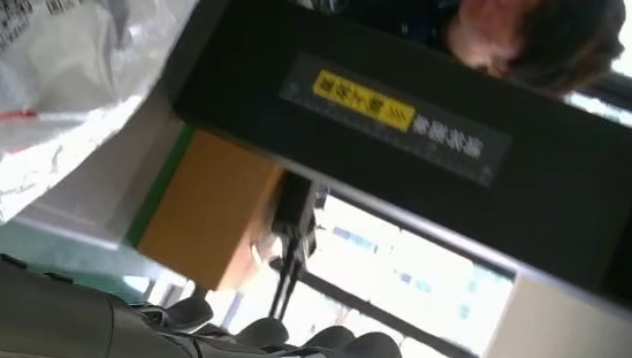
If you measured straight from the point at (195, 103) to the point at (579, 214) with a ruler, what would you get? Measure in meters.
That's roughly 0.350 m.

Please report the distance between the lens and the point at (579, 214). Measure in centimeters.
That's 41.9 cm.

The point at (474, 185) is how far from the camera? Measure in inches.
Depth: 17.1 in.

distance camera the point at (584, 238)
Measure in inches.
The point at (584, 238) sits about 16.3 in away.

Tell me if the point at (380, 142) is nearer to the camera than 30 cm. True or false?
false

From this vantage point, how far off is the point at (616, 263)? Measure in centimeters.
Roughly 40.9 cm.

